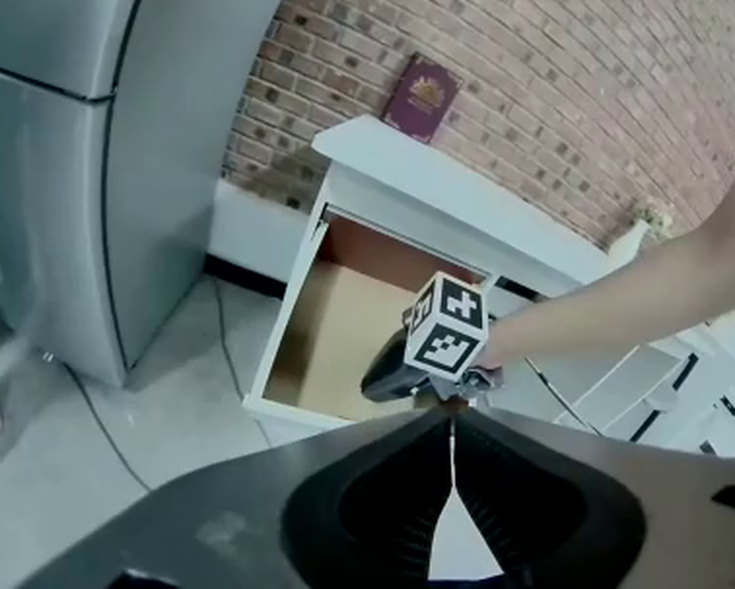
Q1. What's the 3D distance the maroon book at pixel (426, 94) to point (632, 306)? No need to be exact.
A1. approx. 77 centimeters

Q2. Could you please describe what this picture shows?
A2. A view from above a dark gripper shows an open, light-coloured drawer in a white cabinet, with a person's arm and a cube bearing black-and-white markers in front of it, a brick-patterned wall behind and a grey appliance-like cabinet to the left.

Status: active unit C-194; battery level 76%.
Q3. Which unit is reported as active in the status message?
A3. The active unit is C-194.

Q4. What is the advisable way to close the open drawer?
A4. Ensure that the hand and the gripper are clear of the drawer, then push its front gently and evenly until it is shut.

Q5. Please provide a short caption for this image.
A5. Marker cube and hand at an open drawer

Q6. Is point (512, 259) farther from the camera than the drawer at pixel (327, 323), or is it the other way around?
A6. the drawer at pixel (327, 323)

